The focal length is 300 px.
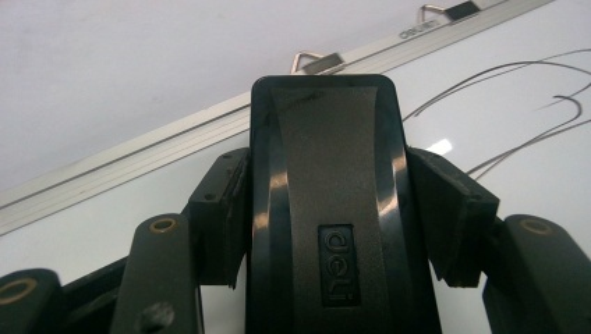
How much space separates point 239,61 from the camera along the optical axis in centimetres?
15.7

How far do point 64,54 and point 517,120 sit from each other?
0.744 ft

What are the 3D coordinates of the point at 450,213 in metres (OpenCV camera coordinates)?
(0.034, 0.010, 0.066)

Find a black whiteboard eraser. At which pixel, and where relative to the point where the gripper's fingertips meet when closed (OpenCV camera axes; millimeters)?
[328,202], offset (-2, 7, -36)

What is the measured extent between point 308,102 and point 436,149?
0.229 feet

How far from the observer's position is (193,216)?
6.4 cm

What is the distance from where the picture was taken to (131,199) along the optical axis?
0.119 m

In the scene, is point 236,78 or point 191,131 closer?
point 191,131

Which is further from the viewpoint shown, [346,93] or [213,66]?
[213,66]

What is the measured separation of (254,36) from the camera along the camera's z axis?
16.4cm

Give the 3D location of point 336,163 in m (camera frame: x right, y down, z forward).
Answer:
(0.011, -0.001, 0.080)

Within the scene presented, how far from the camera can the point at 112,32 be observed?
166mm

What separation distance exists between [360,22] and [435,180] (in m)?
0.127

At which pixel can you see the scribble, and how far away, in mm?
(516, 105), 136 mm

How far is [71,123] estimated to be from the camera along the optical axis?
143 millimetres

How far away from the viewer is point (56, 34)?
0.166 m

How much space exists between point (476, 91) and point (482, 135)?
0.023 m

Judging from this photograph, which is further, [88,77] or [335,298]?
[88,77]

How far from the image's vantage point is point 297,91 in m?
0.087
